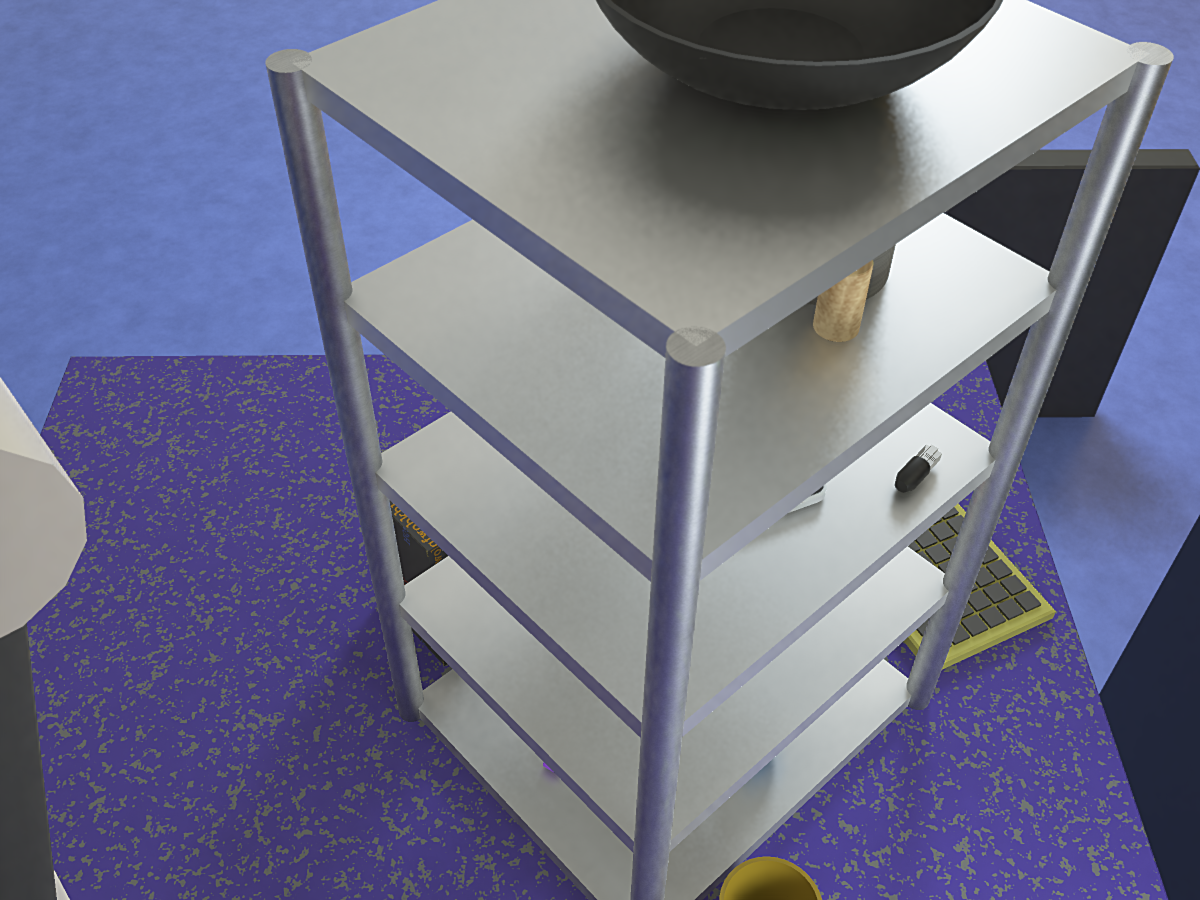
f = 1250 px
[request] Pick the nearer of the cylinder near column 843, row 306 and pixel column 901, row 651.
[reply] the cylinder near column 843, row 306
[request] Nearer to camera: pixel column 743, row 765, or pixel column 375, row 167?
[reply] pixel column 743, row 765
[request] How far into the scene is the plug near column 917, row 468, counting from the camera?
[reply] 30.6 inches
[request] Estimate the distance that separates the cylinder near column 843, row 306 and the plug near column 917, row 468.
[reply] 6.7 inches
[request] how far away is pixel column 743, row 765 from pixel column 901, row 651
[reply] 11.7 inches
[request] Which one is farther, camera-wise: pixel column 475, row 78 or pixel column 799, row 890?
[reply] pixel column 799, row 890
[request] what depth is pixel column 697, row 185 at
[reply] 20.6 inches
